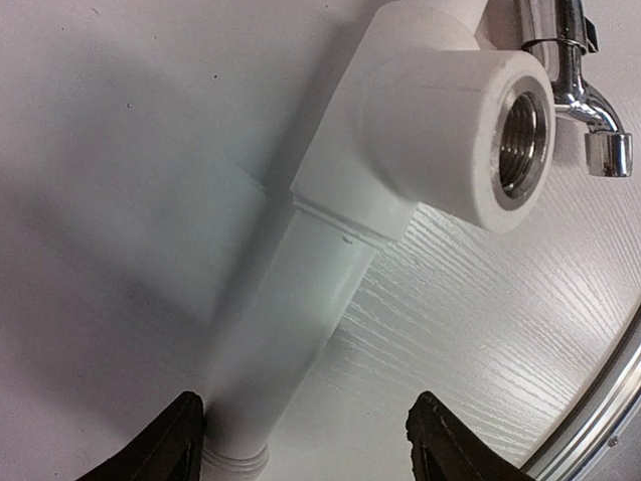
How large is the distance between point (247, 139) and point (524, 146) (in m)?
0.081

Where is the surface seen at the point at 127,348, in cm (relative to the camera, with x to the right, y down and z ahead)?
(-7.4, 4.2, 11.3)

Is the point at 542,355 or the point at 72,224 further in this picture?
the point at 542,355

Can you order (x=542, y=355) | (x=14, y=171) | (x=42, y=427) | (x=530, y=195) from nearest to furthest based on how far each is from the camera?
(x=530, y=195) < (x=14, y=171) < (x=42, y=427) < (x=542, y=355)

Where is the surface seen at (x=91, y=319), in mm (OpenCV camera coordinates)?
(-87, 31, 108)

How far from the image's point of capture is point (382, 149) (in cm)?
7.2

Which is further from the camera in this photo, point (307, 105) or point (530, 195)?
point (307, 105)

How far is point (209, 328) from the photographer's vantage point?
0.117m

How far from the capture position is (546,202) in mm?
131

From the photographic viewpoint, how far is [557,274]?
0.463ft

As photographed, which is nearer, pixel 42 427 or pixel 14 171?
pixel 14 171

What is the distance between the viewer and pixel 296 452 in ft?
0.447

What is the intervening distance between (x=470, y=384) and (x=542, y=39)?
0.499ft

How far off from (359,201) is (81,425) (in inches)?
6.23

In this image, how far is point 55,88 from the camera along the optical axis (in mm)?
88

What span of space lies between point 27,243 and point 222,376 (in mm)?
91

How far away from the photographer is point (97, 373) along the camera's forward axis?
11.3 cm

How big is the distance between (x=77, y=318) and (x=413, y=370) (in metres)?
0.138

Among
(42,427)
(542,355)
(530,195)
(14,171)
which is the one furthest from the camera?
(542,355)

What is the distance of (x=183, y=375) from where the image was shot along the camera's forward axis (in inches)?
4.69

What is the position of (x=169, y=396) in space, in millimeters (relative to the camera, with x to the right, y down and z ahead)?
(-61, 64, 120)

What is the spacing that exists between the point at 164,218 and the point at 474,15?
116 millimetres

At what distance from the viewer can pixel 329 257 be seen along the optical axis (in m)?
0.084
